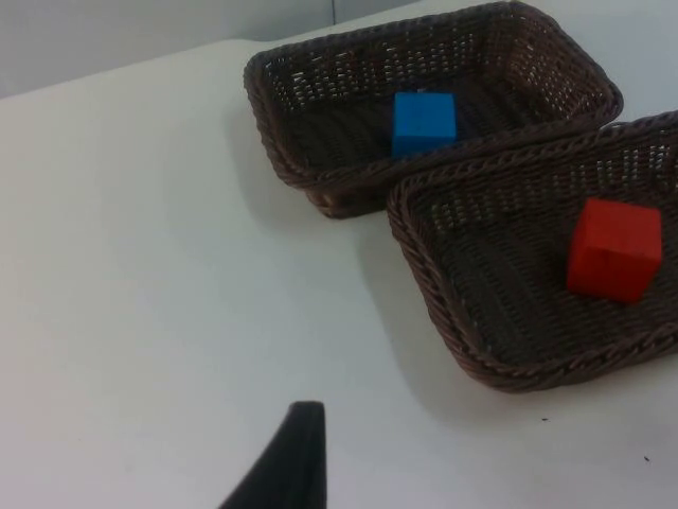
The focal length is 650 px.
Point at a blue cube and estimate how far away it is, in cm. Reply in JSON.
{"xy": [425, 119], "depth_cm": 53.1}
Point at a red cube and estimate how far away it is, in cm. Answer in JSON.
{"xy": [616, 249], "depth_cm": 43.7}
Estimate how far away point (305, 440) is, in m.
0.10
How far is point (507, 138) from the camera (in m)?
0.51
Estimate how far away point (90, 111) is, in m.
0.67
